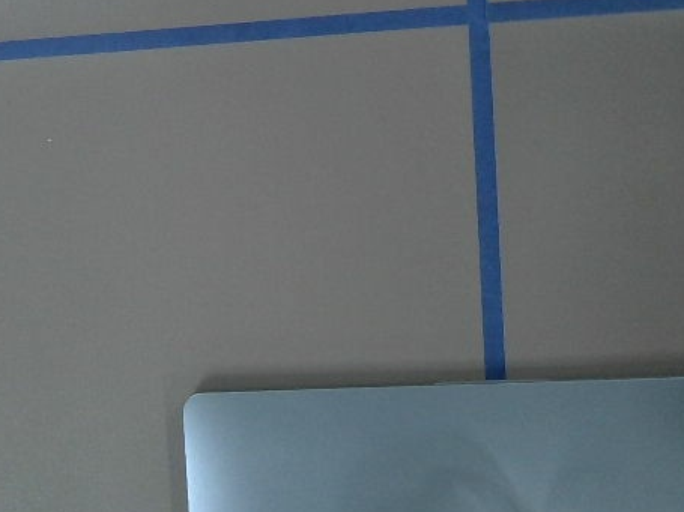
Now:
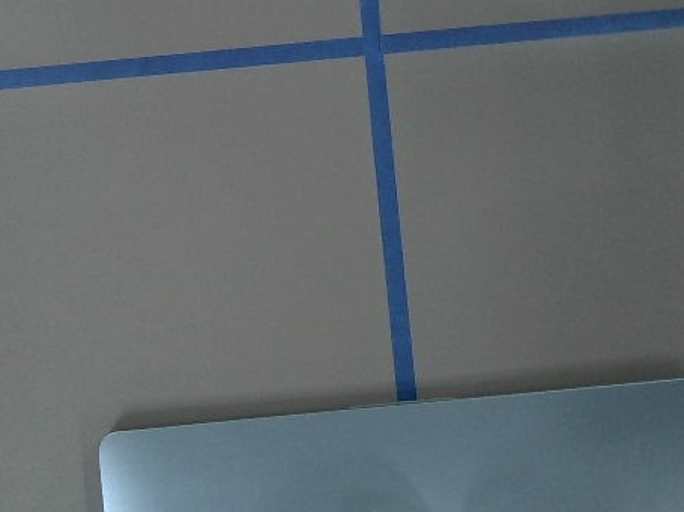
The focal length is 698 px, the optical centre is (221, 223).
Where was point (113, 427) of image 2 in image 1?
[197, 388]
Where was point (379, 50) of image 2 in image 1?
[484, 19]
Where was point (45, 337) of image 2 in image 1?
[134, 298]
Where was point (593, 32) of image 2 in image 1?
out of view
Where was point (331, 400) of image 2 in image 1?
[417, 374]
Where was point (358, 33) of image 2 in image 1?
[463, 1]
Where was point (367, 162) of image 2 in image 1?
[466, 135]
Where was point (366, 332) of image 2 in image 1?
[456, 308]
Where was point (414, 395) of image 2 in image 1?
[503, 374]
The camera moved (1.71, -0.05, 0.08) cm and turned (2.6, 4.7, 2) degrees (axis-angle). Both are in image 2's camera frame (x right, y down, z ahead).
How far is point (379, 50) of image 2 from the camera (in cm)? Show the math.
Same point in image 1: (484, 19)
Lens distortion: small
With the camera's turn undone = (484, 19) rotated by (-2.6, -4.7, -2) degrees = (411, 50)
Shift in x = 411 - 379 = 32 px
Pixels from centre = 411 - 221 = 190 px
Depth = (focal length × move right - pixels from centre × move ahead) / shift = (698 × 1.71 - 190 × 0.08) / 32 = (1193.58 - 15.2) / 32 = 1178.38 / 32 = 36.8 cm
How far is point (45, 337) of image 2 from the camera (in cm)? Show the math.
Same point in image 1: (134, 298)
Lens distortion: small
With the camera's turn undone = (134, 298) rotated by (-2.6, -4.7, -2) degrees = (78, 336)
Shift in x = 78 - 45 = 33 px
Pixels from centre = 78 - 221 = -143 px
Depth = (focal length × move right - pixels from centre × move ahead) / shift = (698 × 1.71 - (-143) × 0.08) / 33 = (1193.58 - (-11.44)) / 33 = 1205.02 / 33 = 36.5 cm
